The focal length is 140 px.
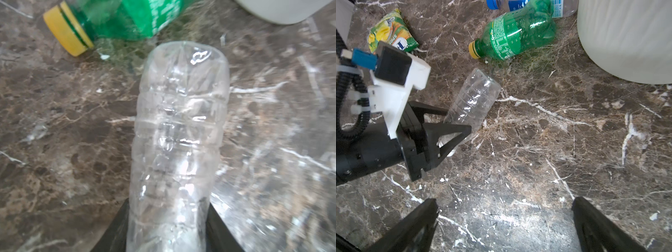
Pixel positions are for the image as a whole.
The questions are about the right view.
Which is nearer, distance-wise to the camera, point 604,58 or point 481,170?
point 604,58

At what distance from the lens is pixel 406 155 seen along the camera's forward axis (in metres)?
0.164

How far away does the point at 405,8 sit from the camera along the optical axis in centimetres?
40.5

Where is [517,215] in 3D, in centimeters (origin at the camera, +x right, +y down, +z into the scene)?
(2.2, 14.4, 24.5)

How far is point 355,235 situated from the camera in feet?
1.240

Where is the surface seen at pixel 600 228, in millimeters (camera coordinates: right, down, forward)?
(47, 47, 68)

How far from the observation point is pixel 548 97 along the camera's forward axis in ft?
0.810

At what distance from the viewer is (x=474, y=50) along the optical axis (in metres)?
0.275

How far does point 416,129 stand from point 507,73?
0.184m

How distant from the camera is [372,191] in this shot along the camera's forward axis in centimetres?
37.1

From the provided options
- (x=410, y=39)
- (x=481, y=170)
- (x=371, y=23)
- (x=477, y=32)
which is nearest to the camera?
(x=481, y=170)

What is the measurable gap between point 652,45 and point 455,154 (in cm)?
32.4

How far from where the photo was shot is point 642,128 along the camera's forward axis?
0.199m

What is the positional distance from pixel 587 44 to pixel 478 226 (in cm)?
34.6

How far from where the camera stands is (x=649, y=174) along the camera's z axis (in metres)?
0.191

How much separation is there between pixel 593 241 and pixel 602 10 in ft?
0.641

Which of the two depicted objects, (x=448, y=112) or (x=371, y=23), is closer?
(x=448, y=112)
